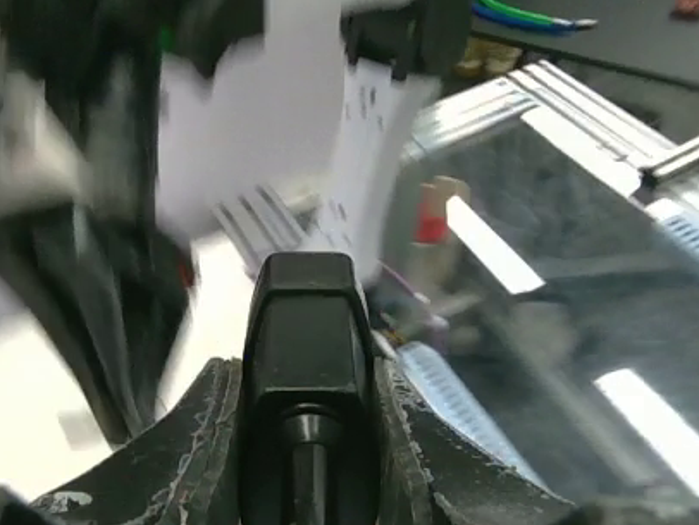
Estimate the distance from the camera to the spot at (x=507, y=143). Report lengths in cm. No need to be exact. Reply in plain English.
Relative to the camera, the spot at (x=507, y=143) sits at a depth of 97 cm.
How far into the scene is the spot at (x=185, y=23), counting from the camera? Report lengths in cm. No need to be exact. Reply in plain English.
The distance between the camera and the spot at (x=185, y=23) comes out to 34 cm.
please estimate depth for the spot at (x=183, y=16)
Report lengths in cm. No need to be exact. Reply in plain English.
The depth of the spot at (x=183, y=16) is 35 cm.
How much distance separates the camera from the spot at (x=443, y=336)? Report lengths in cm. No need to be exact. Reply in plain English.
The spot at (x=443, y=336) appears at a camera distance of 76 cm.
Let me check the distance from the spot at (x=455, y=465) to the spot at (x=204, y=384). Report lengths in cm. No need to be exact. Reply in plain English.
A string stretched from the spot at (x=455, y=465) to the spot at (x=204, y=384) would measure 5 cm.
